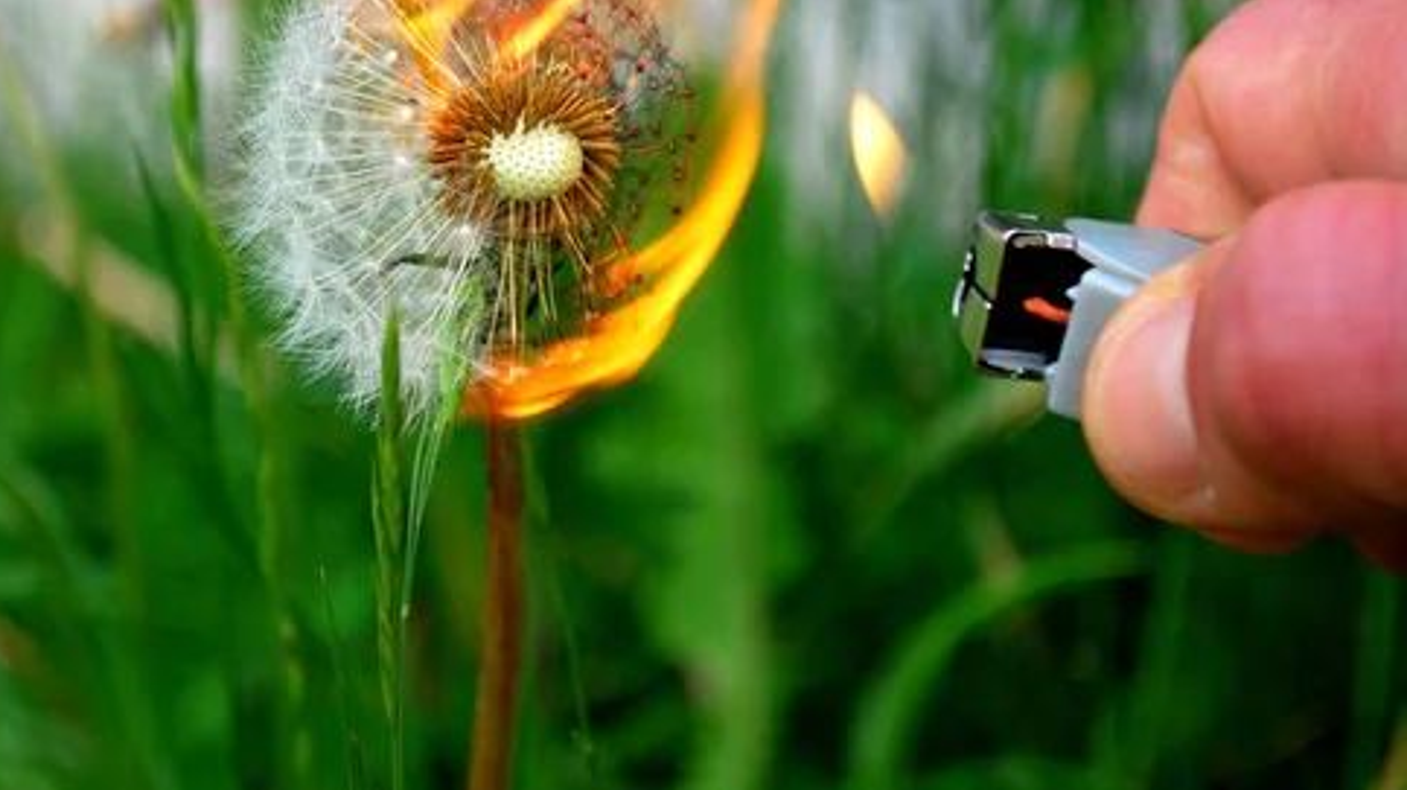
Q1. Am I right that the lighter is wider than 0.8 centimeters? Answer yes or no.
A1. yes

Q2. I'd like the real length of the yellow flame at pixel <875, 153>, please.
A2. approximately 1.2 centimeters

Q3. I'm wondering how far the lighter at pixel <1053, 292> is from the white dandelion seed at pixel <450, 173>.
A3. approximately 5.3 centimeters

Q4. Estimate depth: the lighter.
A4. approximately 22.8 centimeters

